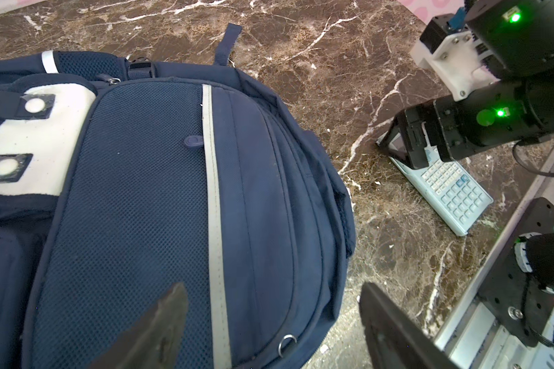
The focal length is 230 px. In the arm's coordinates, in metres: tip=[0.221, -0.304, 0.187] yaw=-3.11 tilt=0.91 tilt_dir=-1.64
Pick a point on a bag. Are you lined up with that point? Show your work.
Bag: at (190, 185)
Where the gripper would land if lowered straight down: (257, 291)
Gap right in the picture ≈ -0.054 m
Gap up in the picture ≈ 0.072 m
Picture right, in the arm's axes = (cos(yaw), sin(yaw)) = (cos(-3.11), sin(-3.11)) = (-1.000, -0.032)
Picture up, in the arm's axes = (-sin(yaw), cos(yaw)) = (0.032, -1.000)
Move = gap right · picture right + gap up · picture up = -0.054 · (-1.000, -0.032) + 0.072 · (0.032, -1.000) = (0.056, -0.070) m
Target = tip + move = (0.221, -0.304) + (0.056, -0.070) = (0.277, -0.374) m
Distance to move = √(0.056² + (-0.070)²) = 0.090 m
Lined up (within 0.02 m)? 0.090 ≥ 0.02, so no
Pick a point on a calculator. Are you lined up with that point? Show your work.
Calculator: at (446, 185)
Where the gripper would land if lowered straight down: (257, 291)
Gap right in the picture ≈ 0.275 m
Gap up in the picture ≈ 0.118 m
Picture right, in the arm's axes = (cos(yaw), sin(yaw)) = (cos(-3.11), sin(-3.11)) = (-1.000, -0.032)
Picture up, in the arm's axes = (-sin(yaw), cos(yaw)) = (0.032, -1.000)
Move = gap right · picture right + gap up · picture up = 0.275 · (-1.000, -0.032) + 0.118 · (0.032, -1.000) = (-0.271, -0.127) m
Target = tip + move = (0.221, -0.304) + (-0.271, -0.127) = (-0.050, -0.431) m
Distance to move = √((-0.271)² + (-0.127)²) = 0.299 m
Lined up (within 0.02 m)? 0.299 ≥ 0.02, so no
